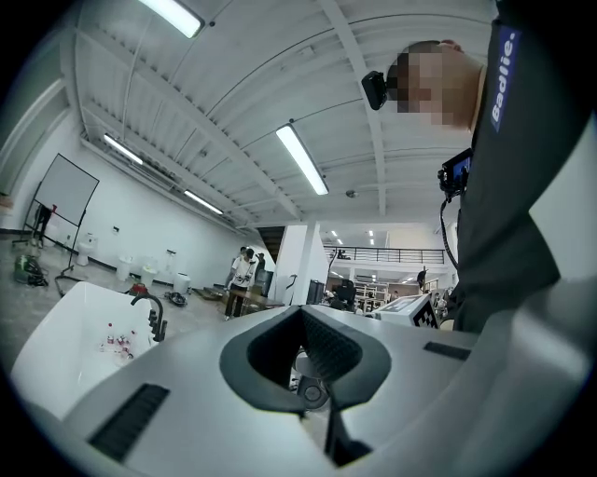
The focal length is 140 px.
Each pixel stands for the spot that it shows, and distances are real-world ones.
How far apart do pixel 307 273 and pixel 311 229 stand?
1.056m

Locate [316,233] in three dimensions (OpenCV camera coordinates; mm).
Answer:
(447, -98, 3421)

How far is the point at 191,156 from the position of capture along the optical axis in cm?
224.7

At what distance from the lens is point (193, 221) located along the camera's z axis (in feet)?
14.131

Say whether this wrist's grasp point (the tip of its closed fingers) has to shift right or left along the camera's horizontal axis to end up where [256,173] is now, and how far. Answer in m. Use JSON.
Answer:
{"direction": "left", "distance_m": 0.766}

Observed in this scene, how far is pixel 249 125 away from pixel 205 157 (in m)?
1.362

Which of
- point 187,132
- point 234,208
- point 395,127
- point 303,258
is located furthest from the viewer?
point 234,208

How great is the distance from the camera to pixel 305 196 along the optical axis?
3015 mm

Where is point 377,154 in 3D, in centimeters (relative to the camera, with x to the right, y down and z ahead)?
(97.4, -103.1, 146.1)

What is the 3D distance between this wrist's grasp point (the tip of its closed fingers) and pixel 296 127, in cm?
208.9

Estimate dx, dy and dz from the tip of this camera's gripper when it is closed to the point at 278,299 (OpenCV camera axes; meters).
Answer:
(-0.550, 1.641, 3.513)

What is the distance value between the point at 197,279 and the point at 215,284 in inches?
32.53

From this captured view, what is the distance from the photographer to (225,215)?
4.800 metres

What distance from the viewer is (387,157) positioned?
1.664m

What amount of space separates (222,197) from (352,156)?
3.449 meters

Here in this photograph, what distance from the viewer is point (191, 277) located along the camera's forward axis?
4.186 metres

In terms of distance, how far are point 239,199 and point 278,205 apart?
117.2 cm

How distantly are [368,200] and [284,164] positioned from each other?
1.810 metres

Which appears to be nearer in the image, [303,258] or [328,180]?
[328,180]

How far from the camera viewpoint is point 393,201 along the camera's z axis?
2478mm

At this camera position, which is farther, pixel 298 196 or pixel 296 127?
pixel 298 196

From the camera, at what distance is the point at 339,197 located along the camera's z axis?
2.834 m

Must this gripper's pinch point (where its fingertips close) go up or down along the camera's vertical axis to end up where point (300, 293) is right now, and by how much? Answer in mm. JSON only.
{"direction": "down", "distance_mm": 1169}

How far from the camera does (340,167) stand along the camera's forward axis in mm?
2065

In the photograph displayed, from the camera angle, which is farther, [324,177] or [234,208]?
[234,208]

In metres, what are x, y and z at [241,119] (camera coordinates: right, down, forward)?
(-0.785, -1.620, 1.521)

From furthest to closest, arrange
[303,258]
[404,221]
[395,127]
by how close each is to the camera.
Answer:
[303,258]
[404,221]
[395,127]
